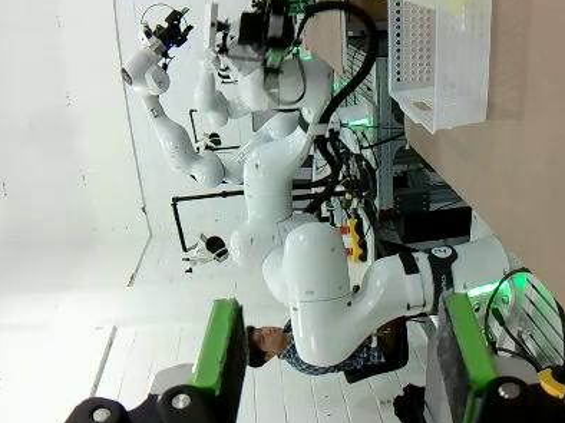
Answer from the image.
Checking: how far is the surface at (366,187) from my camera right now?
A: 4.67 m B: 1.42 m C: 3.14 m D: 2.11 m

D

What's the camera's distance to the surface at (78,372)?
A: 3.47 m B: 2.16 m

A

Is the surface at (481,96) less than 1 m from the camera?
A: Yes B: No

A

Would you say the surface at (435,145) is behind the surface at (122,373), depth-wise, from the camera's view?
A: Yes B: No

B

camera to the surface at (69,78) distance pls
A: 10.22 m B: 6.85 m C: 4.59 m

C

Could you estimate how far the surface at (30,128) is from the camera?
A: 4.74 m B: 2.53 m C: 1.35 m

A

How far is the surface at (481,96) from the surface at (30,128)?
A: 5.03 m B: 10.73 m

A

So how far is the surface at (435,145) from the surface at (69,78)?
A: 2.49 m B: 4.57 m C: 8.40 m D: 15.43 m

B

